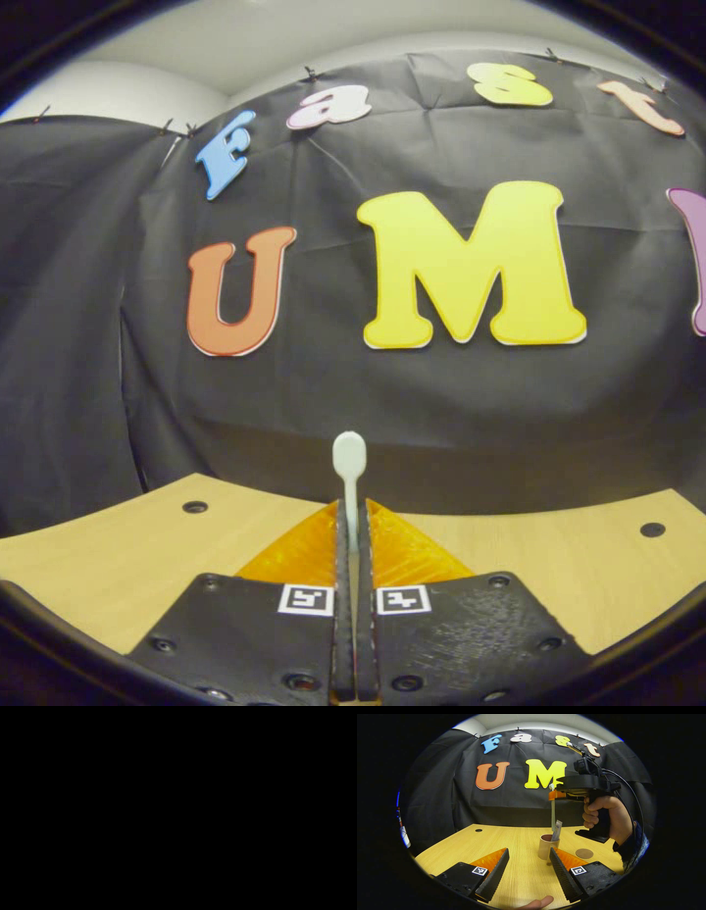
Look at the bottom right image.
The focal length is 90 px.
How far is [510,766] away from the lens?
56.8 cm

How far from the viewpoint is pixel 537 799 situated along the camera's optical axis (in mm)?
614

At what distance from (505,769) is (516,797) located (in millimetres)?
274

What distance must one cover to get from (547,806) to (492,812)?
1.352ft

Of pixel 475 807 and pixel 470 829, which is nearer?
pixel 470 829

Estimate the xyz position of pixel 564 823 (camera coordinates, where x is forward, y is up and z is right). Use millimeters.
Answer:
(668, -83, 281)

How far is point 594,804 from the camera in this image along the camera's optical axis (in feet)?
0.454

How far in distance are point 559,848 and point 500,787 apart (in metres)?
0.583

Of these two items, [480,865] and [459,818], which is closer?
[480,865]

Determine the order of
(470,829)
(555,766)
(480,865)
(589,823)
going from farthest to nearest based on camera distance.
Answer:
(555,766) > (470,829) > (589,823) > (480,865)

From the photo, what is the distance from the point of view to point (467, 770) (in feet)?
1.709

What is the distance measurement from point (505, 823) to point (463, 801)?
0.437 meters

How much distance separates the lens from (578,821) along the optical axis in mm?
667

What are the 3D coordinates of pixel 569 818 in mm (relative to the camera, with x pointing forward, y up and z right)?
(660, -38, 316)

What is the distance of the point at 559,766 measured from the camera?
57.9 cm

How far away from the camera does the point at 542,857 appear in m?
0.281

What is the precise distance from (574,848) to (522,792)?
522 millimetres

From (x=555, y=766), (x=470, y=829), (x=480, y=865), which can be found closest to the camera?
(x=480, y=865)

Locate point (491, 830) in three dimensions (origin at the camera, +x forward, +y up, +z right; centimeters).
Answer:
(52.6, -11.6, -25.6)

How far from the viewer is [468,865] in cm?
6.3

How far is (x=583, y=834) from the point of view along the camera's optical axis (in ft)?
0.550

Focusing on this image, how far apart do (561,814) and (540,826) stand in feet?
0.640

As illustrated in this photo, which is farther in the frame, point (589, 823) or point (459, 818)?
point (459, 818)
